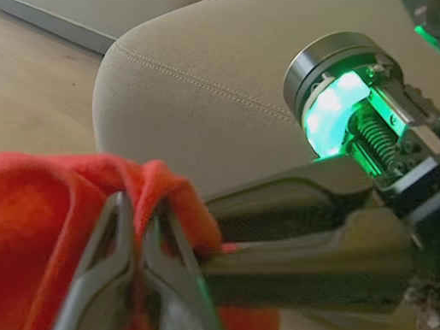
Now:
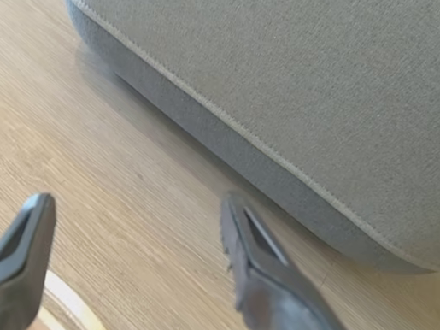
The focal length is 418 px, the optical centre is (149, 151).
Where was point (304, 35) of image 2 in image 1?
[228, 173]
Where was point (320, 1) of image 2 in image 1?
[230, 153]
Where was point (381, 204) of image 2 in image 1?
hidden
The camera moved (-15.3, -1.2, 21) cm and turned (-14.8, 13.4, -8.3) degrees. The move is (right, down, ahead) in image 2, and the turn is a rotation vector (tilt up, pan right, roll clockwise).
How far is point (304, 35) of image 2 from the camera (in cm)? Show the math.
In image 1: (228, 173)
Lens distortion: small
Without the rotation = (228, 173) rotated by (14.8, -13.4, 8.3) degrees = (134, 68)
Disparity in x = 134 - 304 = -170 px
Pixels from centre = 134 - 149 = -15 px
Depth = (focal length * move right - pixels from centre * move ahead) / disparity = (418 * (-15.3) - (-15) * 21) / (-170) = (-6395.4 - (-315)) / (-170) = -6080.4 / (-170) = 35.8 cm
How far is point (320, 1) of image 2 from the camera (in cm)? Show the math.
In image 1: (230, 153)
Lens distortion: small
Without the rotation = (230, 153) rotated by (14.8, -13.4, 8.3) degrees = (139, 48)
Disparity in x = 139 - 320 = -181 px
Pixels from centre = 139 - 149 = -10 px
Depth = (focal length * move right - pixels from centre * move ahead) / disparity = (418 * (-15.3) - (-10) * 21) / (-181) = (-6395.4 - (-210)) / (-181) = -6185.4 / (-181) = 34.2 cm
